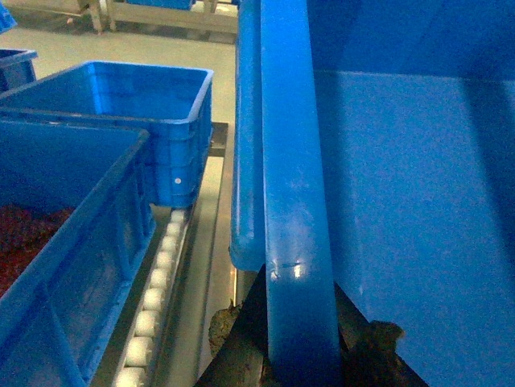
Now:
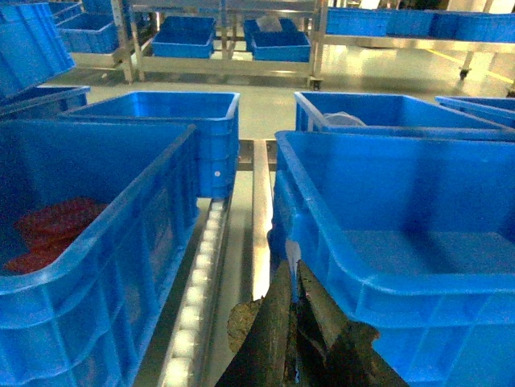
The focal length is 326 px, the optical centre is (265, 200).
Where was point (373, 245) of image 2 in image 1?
hidden
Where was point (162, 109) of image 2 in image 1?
[124, 83]
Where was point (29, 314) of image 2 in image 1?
out of view
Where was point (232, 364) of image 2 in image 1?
on the gripper
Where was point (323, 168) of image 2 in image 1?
hidden
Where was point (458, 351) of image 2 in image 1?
out of view
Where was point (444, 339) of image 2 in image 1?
out of view
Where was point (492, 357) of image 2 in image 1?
out of view
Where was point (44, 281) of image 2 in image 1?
out of view
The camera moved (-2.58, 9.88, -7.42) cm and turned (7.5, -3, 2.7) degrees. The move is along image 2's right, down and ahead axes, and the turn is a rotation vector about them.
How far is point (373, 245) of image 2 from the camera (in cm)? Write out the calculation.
In image 1: hidden, so can't triangulate
Depth ≈ 52.4 cm
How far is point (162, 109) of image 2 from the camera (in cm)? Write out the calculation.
In image 1: (124, 83)
Lens distortion: small
With the camera's turn undone = (124, 83) rotated by (-7.5, 3, -2.7) degrees = (144, 137)
Shift in y = 137 - 109 = 28 px
Pixels from centre = 137 - 200 = -63 px
Depth = (focal length · move down - pixels from centre · move ahead) / shift = (326 · 9.88 - (-63) · (-7.42)) / 28 = (3220.88 - 467.46) / 28 = 2753.42 / 28 = 98.3 cm
